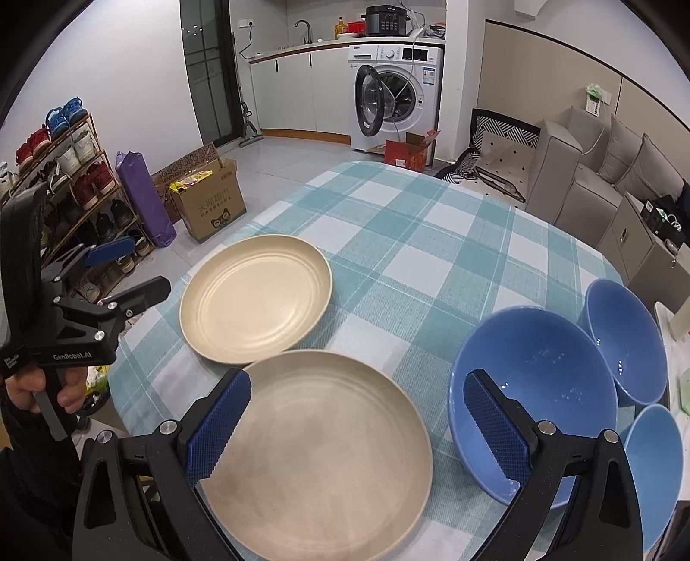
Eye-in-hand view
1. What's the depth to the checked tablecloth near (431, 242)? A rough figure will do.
382 mm
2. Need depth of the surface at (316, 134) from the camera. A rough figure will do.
1920 mm
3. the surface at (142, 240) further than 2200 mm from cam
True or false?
False
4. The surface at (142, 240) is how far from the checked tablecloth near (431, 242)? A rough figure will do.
1434 mm
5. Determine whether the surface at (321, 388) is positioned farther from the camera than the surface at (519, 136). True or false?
False
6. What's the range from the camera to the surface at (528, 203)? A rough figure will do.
1130 mm
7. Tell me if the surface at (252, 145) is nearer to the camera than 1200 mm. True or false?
False
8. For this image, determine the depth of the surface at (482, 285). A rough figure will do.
328 mm
